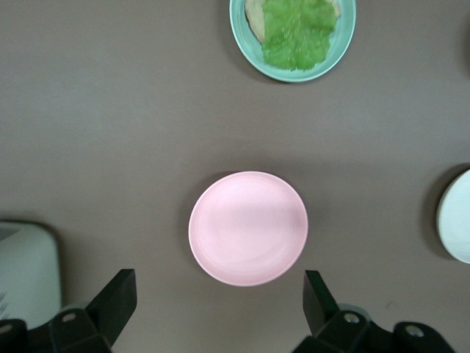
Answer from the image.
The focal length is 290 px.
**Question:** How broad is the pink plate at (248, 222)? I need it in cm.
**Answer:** 19.9 cm

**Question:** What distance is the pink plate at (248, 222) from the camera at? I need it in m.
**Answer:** 0.486 m

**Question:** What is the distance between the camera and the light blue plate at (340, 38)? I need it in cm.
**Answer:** 44.6 cm

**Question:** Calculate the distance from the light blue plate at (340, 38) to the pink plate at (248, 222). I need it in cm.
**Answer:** 33.1 cm

